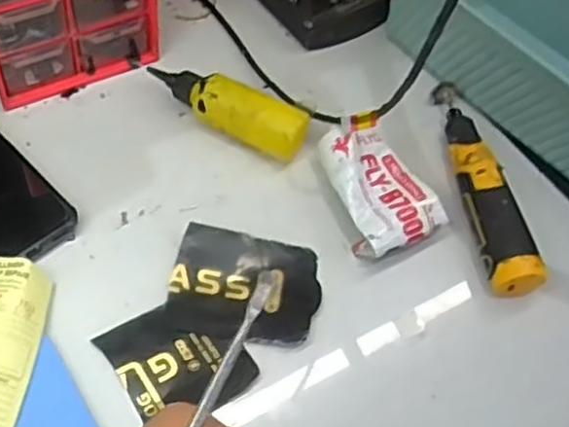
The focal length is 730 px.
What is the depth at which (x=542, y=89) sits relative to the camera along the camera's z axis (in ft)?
1.677

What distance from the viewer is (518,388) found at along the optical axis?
1.452ft

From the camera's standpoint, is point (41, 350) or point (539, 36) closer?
point (41, 350)

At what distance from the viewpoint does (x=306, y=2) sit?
598mm

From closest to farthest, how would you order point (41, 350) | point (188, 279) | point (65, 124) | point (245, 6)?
point (41, 350) < point (188, 279) < point (65, 124) < point (245, 6)

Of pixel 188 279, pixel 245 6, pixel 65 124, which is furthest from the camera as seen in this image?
pixel 245 6

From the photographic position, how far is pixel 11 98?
51.7cm

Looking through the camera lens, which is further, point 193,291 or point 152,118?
point 152,118

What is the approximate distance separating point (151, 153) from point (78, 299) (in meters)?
0.121

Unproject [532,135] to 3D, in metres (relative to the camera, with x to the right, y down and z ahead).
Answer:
(0.172, -0.053, 0.537)

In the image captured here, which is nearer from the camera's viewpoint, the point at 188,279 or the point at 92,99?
the point at 188,279

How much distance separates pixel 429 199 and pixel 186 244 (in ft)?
0.523

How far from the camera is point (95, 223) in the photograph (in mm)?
471

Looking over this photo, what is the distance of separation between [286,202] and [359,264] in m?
0.067

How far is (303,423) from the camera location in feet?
1.356

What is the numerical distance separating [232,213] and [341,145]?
0.278 feet

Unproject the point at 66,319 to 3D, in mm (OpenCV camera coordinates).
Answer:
(-132, 64, 427)

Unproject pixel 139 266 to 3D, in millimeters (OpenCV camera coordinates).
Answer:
(-93, 34, 457)

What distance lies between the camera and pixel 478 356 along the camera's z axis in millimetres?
451

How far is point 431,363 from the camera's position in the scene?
438mm

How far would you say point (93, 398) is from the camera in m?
0.400

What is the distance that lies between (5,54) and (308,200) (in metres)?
0.232

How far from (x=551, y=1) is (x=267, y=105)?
252 mm
